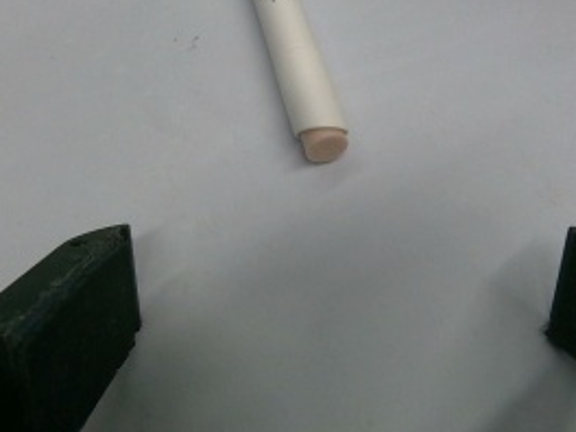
[request] Estimate, in the real 3D scene, the distance from the spot at pixel [114, 199] to the spot at pixel [561, 313]. Give it in centimetres.
[reply] About 10.0 centimeters.
[request] How far is the spot at pixel [330, 380] from me, looking through this camera in centimetres?
[reply] About 9.6 centimeters.
[request] Compare the spot at pixel [77, 273] with the spot at pixel [291, 234]: which one is closer to the camera?
[reply] The spot at pixel [77, 273].
[request] Estimate the camera's range to the spot at pixel [114, 199]. Give it in centimetres.
[reply] About 11.7 centimeters.
